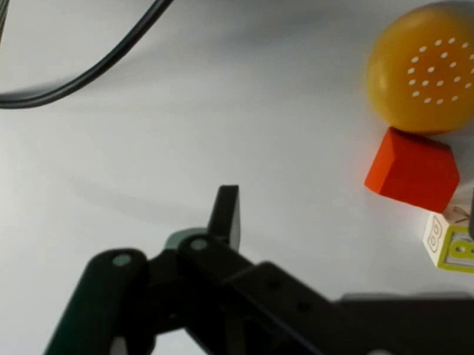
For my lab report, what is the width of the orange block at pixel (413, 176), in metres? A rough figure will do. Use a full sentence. A grasp on the orange block at pixel (413, 176) requires a jaw opening of about 0.05 m.
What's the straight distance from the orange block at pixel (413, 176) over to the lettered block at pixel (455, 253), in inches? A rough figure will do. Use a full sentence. Measured in 3D, the distance from the orange block at pixel (413, 176) to the lettered block at pixel (455, 253) is 2 in.
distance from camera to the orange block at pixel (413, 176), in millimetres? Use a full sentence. Measured from the camera, the orange block at pixel (413, 176) is 246 mm away.
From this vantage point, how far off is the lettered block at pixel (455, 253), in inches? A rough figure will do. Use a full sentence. The range from the camera to the lettered block at pixel (455, 253) is 10 in.
